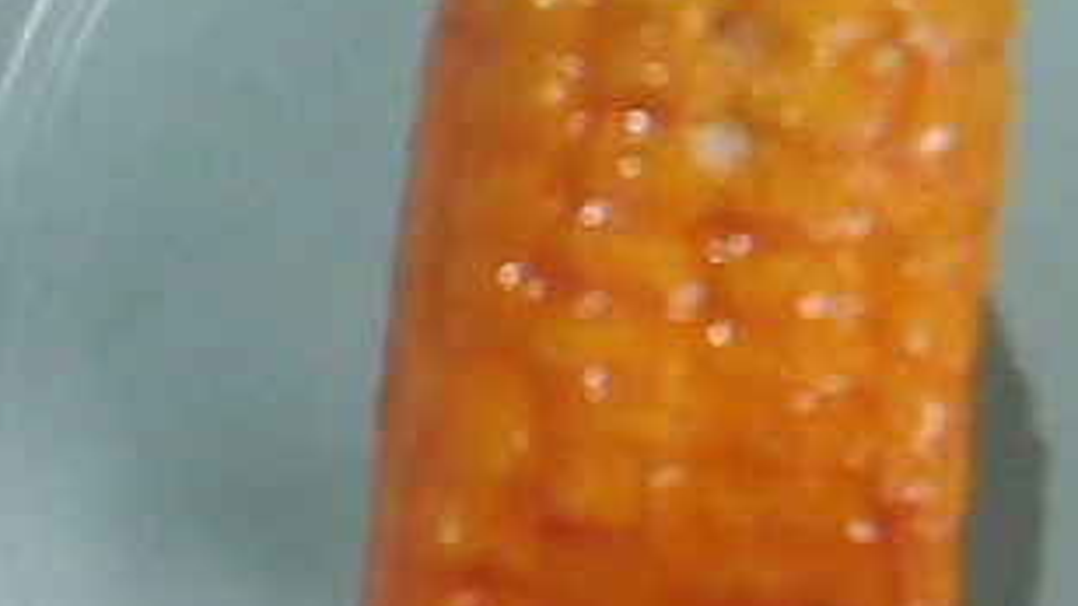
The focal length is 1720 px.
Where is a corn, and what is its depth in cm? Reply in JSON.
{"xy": [663, 597], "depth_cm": 9.1}
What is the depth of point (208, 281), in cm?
17.1
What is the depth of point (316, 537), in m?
0.173
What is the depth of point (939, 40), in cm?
9.2
